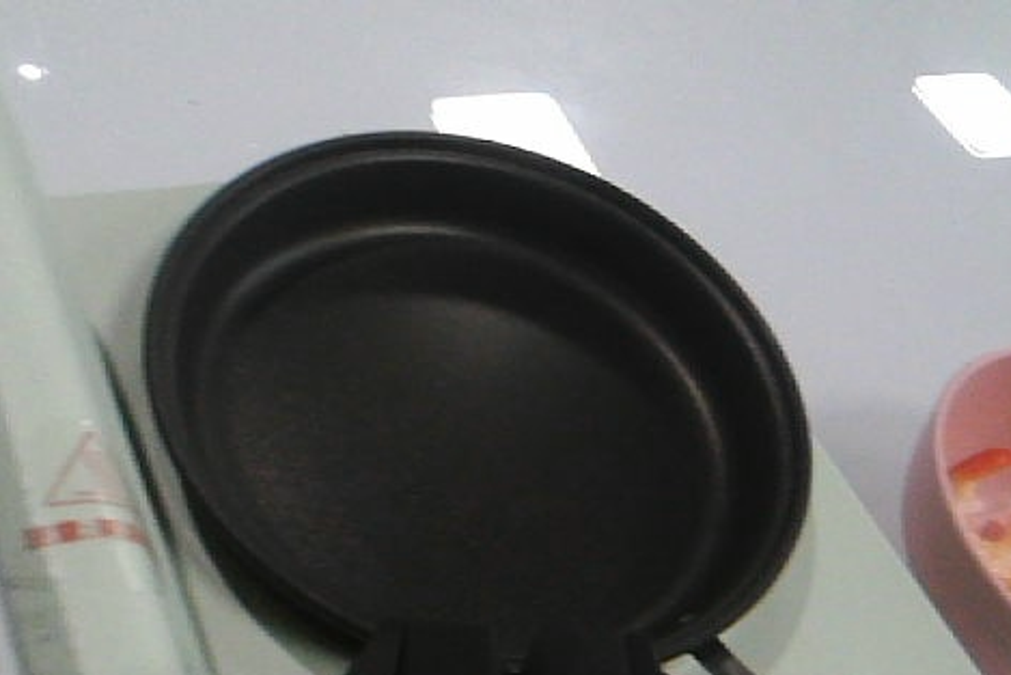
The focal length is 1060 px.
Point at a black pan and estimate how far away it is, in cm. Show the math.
Position in the image: (460, 389)
Edge pixels: (147, 355), (806, 437)
Size in pixels = √((806 − 147)² + (437 − 355)²) = 664 px
Real size ≈ 16.2 cm
Depth = focal length × real size / size in pixels = 1060 × 16.2 / 664 = 25.9 cm
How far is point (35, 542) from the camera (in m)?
0.146
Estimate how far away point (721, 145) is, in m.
0.466
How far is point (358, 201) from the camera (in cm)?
28.7
